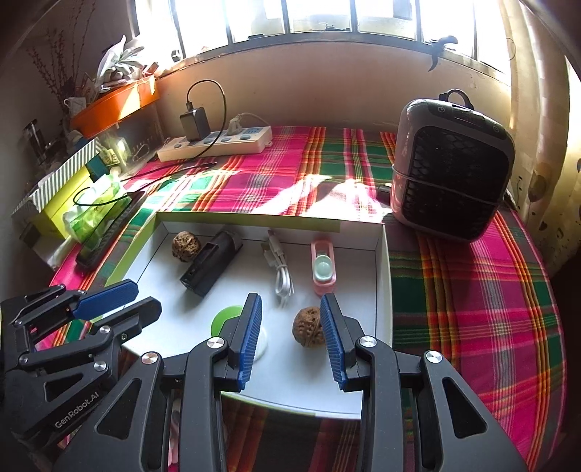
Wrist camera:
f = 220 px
### How far away from the viewer does the charger at column 195, row 125 sit? Use centimeters. Answer in JSON.
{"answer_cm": 36.5}

### Guess how far the small heater at column 450, row 166 is from the lens. Use centimeters. Answer in JSON.
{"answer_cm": 14.1}

### Tell which is farther away: the pink clip at column 322, row 268 or the walnut at column 186, row 245. Answer in JSON.
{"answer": "walnut"}

### Which is farther away in this picture, pixel column 108, row 334 or the white tray at column 385, row 261? Answer in JSON.
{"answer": "white tray at column 385, row 261"}

### hey which is further back, pixel column 328, row 111 or pixel column 303, row 278
Answer in JSON.
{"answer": "pixel column 328, row 111"}

### How far away does pixel column 193, row 295 sit from the point where this was shot? Use centimeters. Answer in JSON.
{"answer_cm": 18.7}

